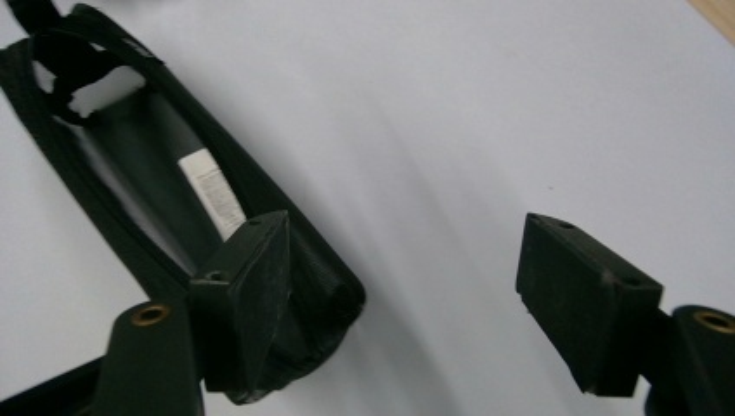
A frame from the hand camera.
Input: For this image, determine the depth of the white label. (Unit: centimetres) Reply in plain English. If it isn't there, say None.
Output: From the lens, the white label is about 21.7 centimeters away.
